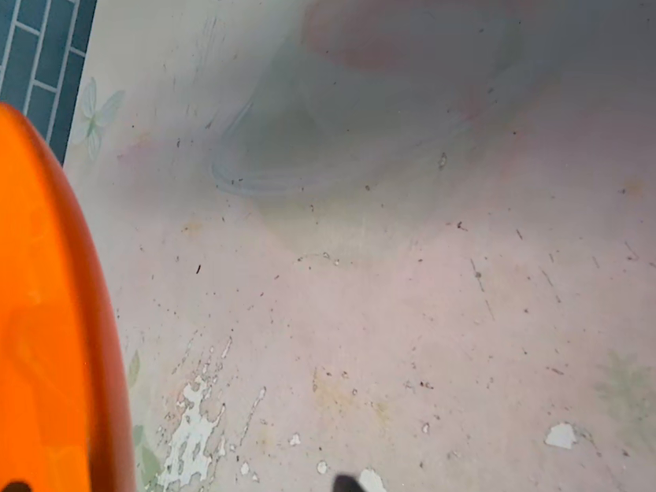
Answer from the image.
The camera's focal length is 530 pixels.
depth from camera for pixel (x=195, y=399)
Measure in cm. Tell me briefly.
Roughly 41.0 centimeters.

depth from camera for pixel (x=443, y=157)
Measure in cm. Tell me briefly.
Roughly 32.6 centimeters.

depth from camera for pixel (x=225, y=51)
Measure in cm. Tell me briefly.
Roughly 45.7 centimeters.

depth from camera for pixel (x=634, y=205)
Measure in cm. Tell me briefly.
Roughly 27.6 centimeters.

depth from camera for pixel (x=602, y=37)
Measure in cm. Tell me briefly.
Roughly 29.2 centimeters.

